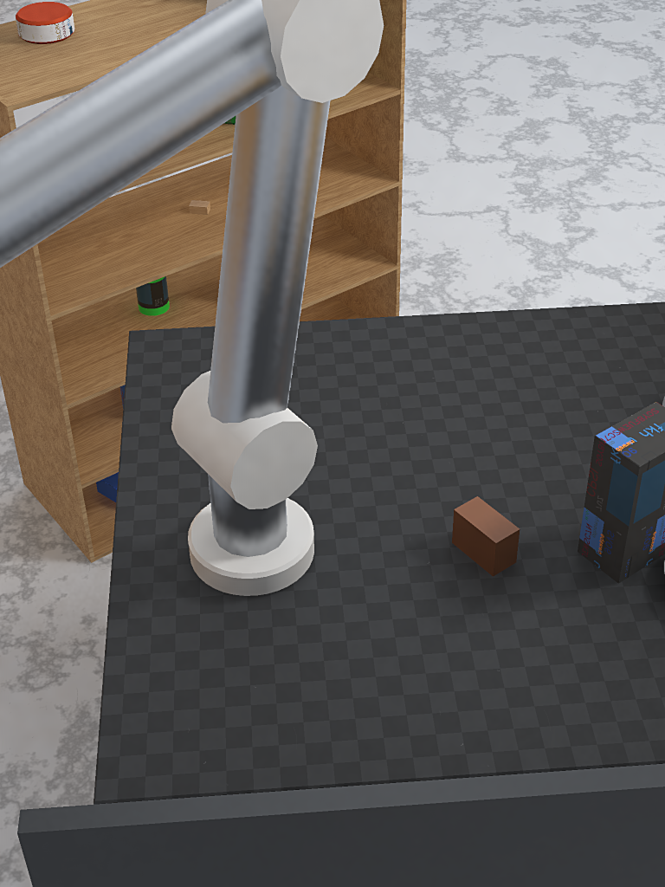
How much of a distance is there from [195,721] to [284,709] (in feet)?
0.296

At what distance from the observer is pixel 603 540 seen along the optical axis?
1.447 m

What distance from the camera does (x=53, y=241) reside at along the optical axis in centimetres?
221.2

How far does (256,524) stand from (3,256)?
49.6 cm

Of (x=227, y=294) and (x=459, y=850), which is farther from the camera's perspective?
(x=227, y=294)

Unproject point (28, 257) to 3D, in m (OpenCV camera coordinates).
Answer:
(-0.461, -0.282, 1.992)

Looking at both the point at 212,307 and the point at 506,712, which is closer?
the point at 506,712

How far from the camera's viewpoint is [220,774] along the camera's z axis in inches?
49.98

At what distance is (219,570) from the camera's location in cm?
143.5

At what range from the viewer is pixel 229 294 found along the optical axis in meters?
1.268

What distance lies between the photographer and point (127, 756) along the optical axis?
128.7cm

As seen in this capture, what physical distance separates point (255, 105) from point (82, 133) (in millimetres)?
193

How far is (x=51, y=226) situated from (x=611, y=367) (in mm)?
945

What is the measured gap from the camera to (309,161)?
3.909 feet

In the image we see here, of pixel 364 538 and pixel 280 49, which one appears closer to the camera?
pixel 280 49

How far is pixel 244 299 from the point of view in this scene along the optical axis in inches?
49.59

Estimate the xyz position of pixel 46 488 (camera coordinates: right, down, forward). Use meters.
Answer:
(-0.529, 0.082, 2.427)
